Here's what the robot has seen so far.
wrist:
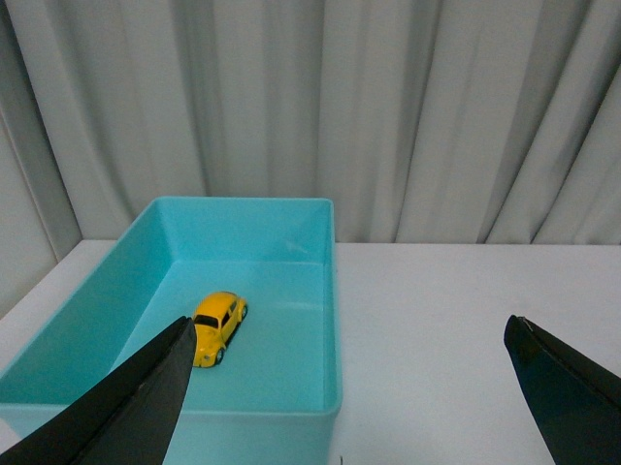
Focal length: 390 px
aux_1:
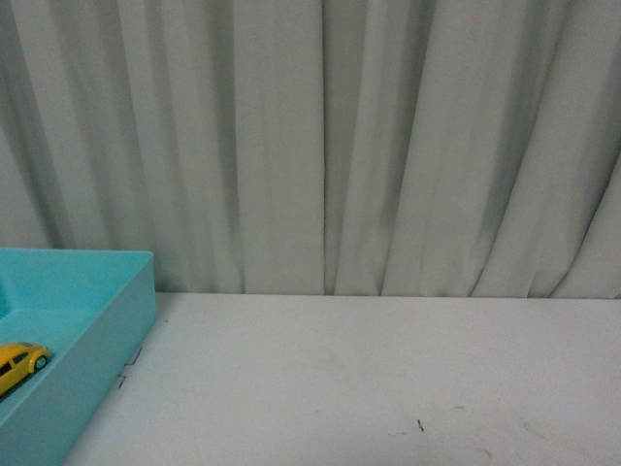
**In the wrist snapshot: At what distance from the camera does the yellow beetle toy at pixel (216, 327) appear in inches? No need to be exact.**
16 in

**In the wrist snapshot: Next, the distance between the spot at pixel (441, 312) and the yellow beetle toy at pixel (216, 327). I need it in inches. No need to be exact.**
11 in

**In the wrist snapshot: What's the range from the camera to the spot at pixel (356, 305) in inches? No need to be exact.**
19 in

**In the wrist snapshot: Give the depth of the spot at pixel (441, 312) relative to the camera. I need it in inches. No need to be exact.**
19 in

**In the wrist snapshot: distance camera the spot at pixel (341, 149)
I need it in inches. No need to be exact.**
21 in

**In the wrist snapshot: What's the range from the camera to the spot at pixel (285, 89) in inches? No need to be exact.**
19 in

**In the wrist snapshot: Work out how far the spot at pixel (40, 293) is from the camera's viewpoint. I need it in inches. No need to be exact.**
20 in

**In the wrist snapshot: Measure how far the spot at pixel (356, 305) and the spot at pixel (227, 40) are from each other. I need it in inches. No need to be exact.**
14 in

